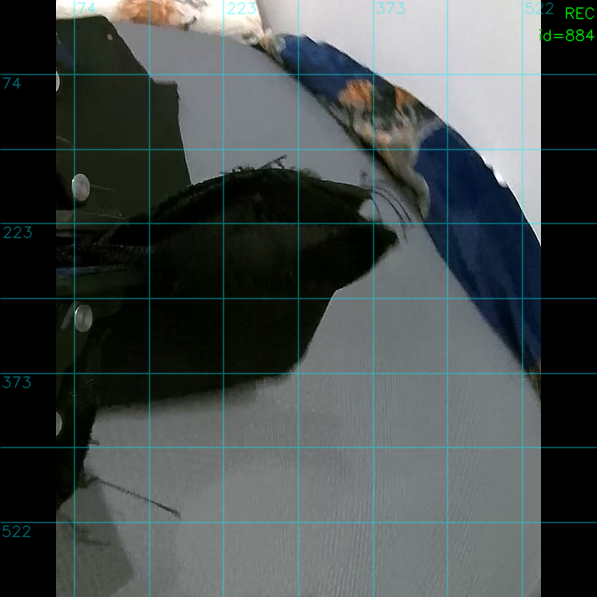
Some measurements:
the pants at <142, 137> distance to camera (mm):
298
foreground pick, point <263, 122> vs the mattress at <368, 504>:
mattress at <368, 504>
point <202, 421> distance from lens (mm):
188
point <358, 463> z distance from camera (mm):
215
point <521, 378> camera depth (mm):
368
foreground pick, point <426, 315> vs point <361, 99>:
point <426, 315>
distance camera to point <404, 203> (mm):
488
